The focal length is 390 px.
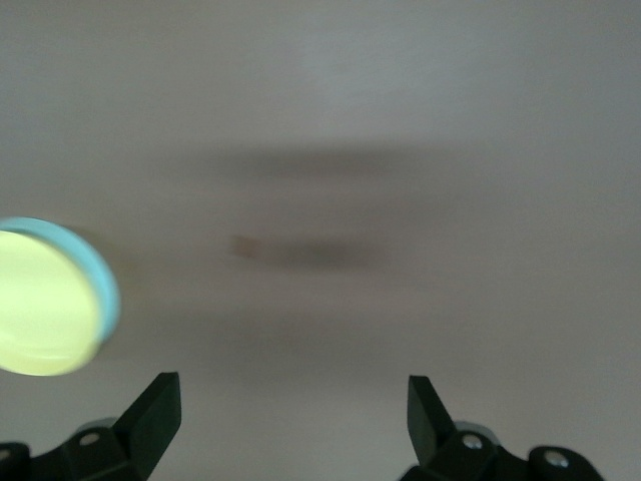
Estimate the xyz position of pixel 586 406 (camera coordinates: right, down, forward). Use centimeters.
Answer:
(31.7, 19.8, 46.2)

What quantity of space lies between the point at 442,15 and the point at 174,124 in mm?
279

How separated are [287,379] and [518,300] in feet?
0.941

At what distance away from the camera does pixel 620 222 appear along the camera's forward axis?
39.3 centimetres

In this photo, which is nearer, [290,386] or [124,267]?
[124,267]

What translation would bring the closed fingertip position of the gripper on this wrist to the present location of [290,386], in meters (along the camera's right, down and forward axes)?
(-0.029, 0.121, 0.322)

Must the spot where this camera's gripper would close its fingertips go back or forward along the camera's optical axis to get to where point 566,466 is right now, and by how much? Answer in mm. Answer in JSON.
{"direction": "back", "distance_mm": 72}

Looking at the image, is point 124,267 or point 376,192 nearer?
point 376,192

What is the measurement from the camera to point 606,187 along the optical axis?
384 mm

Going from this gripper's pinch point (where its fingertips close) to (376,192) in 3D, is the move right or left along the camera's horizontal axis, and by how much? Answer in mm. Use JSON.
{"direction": "right", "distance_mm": 66}

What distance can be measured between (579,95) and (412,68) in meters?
0.159

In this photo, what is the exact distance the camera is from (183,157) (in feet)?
1.340

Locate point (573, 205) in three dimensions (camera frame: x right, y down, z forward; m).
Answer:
(0.255, -0.037, 0.392)

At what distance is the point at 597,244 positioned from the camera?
401mm

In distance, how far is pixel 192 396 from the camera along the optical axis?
502 mm

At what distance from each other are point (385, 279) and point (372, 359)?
10.5cm

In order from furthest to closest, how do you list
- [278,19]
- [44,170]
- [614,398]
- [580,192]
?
[614,398]
[44,170]
[580,192]
[278,19]

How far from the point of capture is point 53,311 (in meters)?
0.440

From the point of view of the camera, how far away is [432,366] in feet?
1.514

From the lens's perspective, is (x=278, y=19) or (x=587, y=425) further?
(x=587, y=425)

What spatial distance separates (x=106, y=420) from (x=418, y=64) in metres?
0.549

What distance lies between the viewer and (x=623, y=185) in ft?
1.255

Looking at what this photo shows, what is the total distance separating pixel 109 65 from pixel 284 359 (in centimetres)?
37.2

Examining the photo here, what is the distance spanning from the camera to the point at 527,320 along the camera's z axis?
0.433 metres

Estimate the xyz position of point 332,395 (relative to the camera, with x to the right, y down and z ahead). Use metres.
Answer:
(0.011, 0.192, 0.485)

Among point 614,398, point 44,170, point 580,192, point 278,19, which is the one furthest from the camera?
point 614,398

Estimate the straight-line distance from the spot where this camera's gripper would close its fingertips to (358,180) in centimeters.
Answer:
27.2
